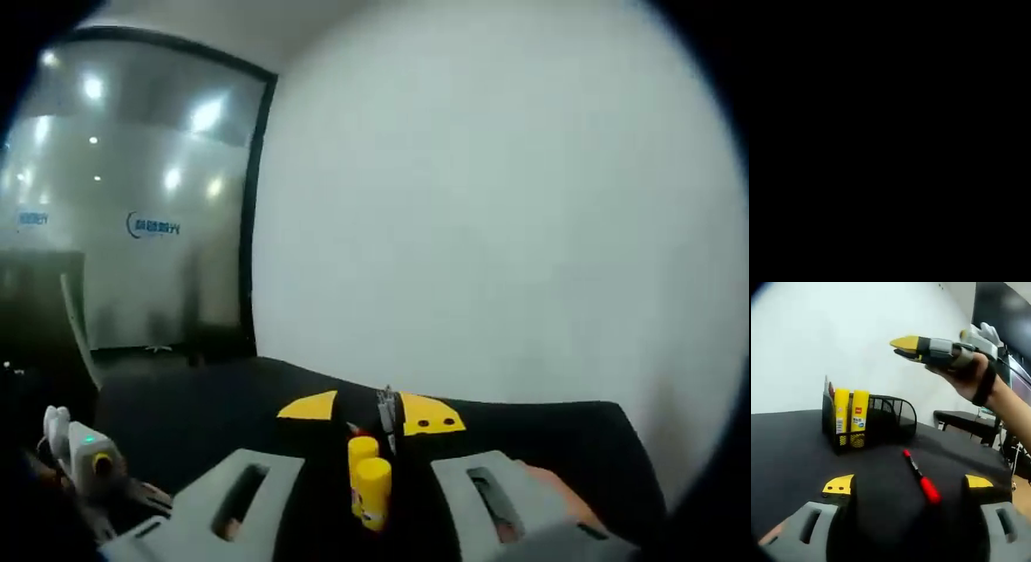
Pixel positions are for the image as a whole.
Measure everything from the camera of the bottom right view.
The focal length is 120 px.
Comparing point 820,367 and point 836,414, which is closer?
point 836,414

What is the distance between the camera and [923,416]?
1.01 metres

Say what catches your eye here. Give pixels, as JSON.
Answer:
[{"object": "black table", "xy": [770, 457]}, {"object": "black mesh holder", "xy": [871, 424]}]

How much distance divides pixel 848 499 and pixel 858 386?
0.59m

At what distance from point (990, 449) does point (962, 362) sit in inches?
12.95

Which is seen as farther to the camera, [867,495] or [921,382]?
[921,382]

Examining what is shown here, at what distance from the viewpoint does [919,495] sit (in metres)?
0.14

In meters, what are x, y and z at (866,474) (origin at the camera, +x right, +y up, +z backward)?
(-0.038, -0.076, -0.167)

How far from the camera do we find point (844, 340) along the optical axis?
46.0 centimetres

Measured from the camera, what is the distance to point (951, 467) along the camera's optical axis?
0.20 meters

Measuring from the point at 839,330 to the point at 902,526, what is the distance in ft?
2.21

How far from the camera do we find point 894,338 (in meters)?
0.62

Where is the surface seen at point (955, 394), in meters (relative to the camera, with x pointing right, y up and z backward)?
(0.736, 0.318, -1.263)

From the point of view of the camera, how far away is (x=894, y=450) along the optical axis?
25.3 centimetres

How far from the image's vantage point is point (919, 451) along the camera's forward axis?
0.26 m

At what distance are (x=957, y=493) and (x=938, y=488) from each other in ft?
0.10

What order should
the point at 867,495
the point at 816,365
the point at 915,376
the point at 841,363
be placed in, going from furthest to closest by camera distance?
the point at 915,376 → the point at 841,363 → the point at 816,365 → the point at 867,495

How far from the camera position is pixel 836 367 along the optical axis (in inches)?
19.26
